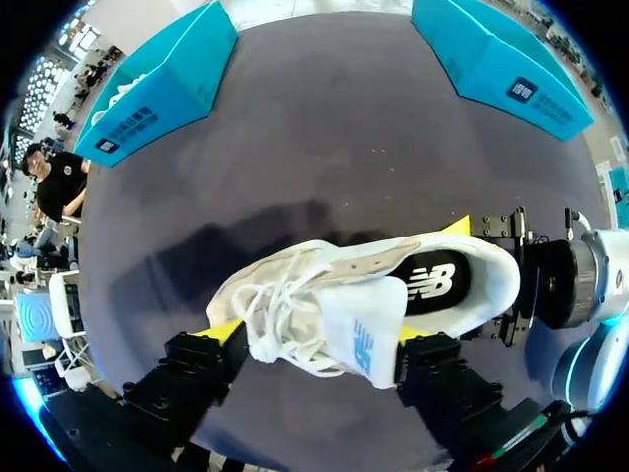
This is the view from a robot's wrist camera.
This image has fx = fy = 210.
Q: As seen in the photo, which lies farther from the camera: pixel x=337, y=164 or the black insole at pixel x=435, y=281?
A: pixel x=337, y=164
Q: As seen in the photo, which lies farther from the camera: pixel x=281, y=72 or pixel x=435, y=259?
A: pixel x=281, y=72
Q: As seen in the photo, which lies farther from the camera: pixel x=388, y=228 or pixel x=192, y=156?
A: pixel x=192, y=156
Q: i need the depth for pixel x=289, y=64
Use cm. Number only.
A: 27.1
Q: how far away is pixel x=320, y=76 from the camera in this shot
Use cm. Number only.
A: 25.8
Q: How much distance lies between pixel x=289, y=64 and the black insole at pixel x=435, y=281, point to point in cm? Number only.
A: 38.2
